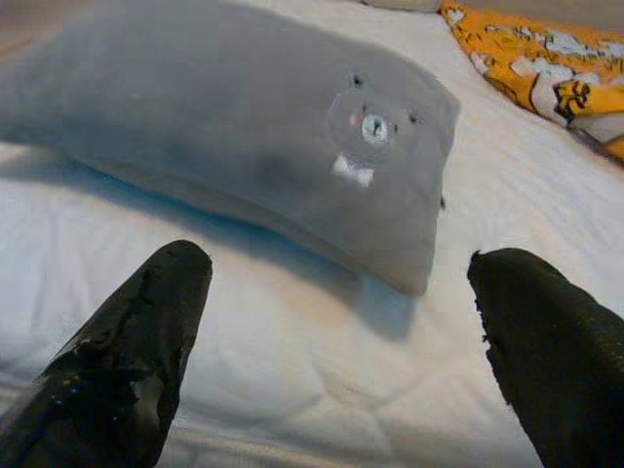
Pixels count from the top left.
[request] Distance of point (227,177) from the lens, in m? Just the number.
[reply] 0.293
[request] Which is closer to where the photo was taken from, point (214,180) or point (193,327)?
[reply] point (193,327)
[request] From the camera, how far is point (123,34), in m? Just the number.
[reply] 0.326
